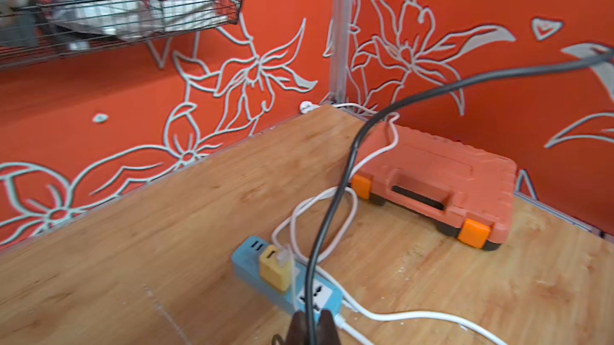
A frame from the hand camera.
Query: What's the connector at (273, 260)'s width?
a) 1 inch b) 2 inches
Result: b
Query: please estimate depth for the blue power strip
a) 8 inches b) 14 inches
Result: b
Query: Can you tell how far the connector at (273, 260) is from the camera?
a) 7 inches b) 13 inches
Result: b
